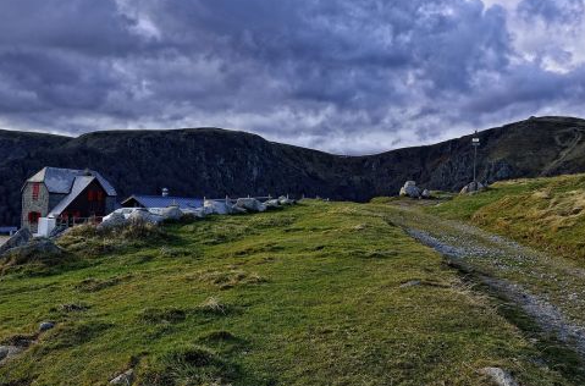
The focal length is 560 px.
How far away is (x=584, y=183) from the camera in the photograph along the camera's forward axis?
1975 inches

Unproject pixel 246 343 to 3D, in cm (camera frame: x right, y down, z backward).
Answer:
(-116, 377, -1401)

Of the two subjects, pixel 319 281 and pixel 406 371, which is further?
pixel 319 281

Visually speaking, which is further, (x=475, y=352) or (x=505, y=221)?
(x=505, y=221)

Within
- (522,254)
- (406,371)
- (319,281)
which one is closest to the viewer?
(406,371)

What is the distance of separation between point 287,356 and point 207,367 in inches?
73.4

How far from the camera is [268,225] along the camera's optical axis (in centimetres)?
4198

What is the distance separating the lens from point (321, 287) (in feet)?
64.4

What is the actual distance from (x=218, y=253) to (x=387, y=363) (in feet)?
63.8

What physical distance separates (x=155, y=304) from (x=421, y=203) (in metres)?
59.4

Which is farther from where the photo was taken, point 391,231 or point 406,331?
point 391,231

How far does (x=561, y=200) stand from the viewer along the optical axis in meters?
40.7

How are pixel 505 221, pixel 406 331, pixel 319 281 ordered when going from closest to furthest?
pixel 406 331
pixel 319 281
pixel 505 221

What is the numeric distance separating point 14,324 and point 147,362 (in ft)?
29.1

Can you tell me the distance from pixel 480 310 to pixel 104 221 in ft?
92.8

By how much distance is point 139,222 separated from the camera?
36.0m

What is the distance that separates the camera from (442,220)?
166ft

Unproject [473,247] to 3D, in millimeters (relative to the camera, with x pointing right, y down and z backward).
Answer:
(10329, 3121, -32116)

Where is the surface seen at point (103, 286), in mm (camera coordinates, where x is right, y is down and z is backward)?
(-8084, 4000, -23963)

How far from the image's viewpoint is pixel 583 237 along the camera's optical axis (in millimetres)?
30064

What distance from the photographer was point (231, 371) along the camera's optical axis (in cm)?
1211

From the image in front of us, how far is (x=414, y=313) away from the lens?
15.2 meters

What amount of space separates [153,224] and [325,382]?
2738 cm
